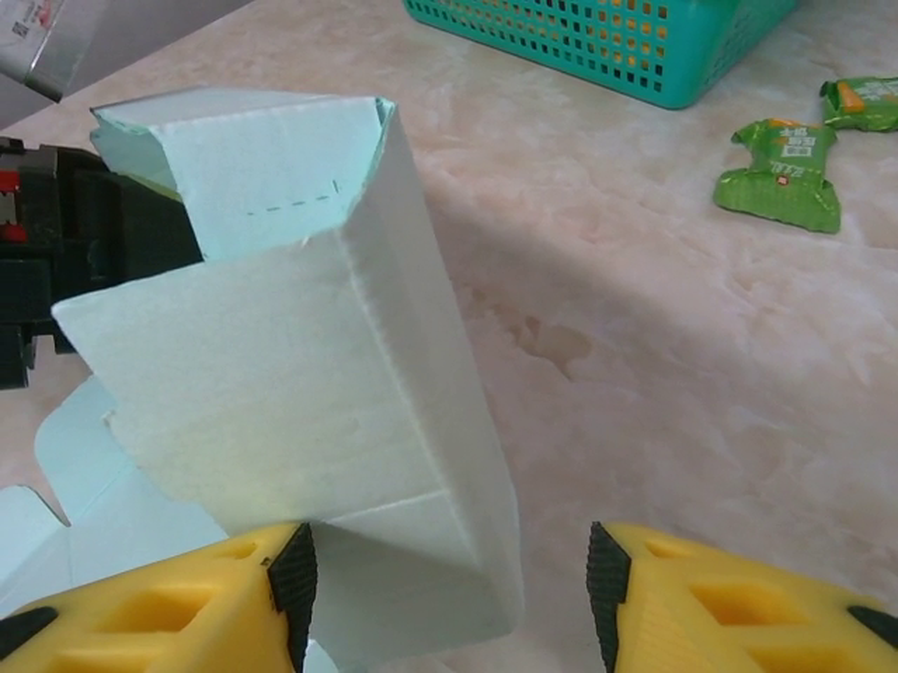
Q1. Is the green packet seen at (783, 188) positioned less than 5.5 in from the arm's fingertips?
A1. no

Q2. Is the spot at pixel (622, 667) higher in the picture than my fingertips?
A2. no

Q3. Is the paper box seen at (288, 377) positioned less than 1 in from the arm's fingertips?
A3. no

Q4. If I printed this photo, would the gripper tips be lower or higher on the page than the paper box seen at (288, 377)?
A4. lower

